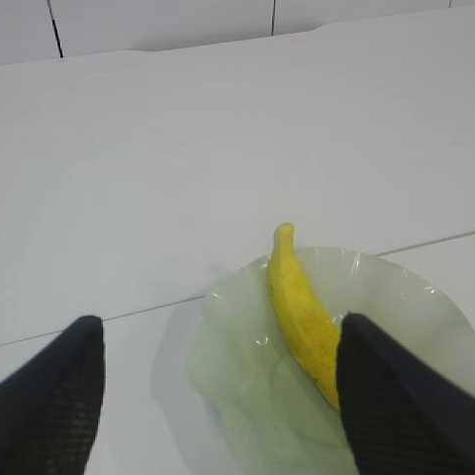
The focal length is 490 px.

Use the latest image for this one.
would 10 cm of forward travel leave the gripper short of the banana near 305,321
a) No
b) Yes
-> b)
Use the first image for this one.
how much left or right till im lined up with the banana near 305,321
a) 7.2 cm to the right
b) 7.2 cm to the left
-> a)
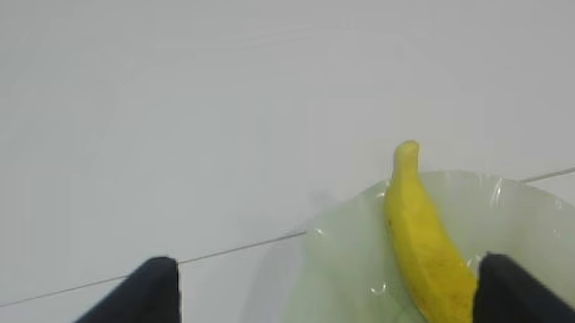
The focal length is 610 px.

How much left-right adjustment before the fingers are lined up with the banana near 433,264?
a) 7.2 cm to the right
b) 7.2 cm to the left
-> a)
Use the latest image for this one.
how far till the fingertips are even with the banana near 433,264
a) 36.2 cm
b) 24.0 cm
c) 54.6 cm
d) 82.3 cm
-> b)
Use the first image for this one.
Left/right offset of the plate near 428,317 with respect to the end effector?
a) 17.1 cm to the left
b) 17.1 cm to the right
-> b)
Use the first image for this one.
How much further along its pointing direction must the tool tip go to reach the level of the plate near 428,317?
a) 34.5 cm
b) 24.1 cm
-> b)
